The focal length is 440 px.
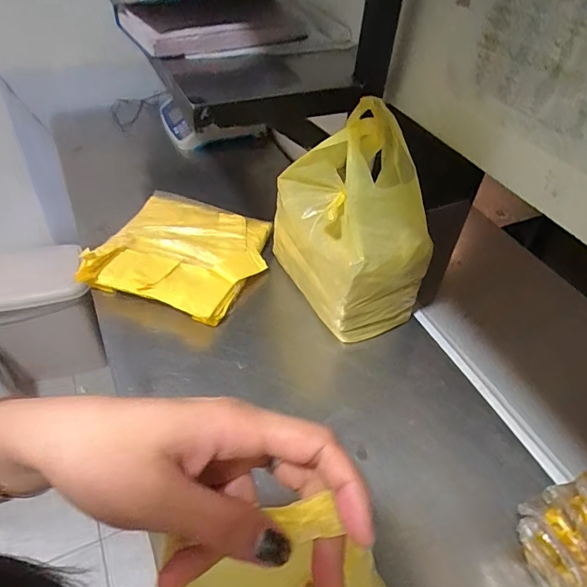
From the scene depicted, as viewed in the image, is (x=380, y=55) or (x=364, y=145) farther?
(x=380, y=55)

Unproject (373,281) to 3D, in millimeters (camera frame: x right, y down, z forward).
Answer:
(108, -16, 598)

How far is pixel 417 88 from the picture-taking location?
25.95 inches

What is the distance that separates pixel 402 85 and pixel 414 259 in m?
0.272

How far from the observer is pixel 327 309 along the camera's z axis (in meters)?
0.661

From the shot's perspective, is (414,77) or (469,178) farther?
(469,178)

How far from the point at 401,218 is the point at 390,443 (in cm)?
29.8

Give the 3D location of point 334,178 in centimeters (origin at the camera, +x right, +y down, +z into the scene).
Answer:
(6.0, -16.8, 64.4)

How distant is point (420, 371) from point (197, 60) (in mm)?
594

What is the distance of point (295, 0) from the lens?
0.797 metres

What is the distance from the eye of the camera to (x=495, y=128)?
0.547m

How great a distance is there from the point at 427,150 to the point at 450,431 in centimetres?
46.2

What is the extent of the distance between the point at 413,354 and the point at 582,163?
13.47 inches

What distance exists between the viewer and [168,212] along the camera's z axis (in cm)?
82.4

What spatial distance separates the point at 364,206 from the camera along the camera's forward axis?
565 millimetres

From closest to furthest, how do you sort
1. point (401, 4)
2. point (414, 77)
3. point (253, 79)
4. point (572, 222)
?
point (572, 222) < point (401, 4) < point (414, 77) < point (253, 79)

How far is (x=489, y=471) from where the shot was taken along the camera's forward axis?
555 mm

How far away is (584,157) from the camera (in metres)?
0.463

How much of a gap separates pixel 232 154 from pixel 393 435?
815 millimetres

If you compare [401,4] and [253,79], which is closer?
[401,4]

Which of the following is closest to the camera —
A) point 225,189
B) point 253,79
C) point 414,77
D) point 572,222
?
point 572,222

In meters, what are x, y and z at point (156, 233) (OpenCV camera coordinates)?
(-0.242, -0.105, 0.781)

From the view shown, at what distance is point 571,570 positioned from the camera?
446mm
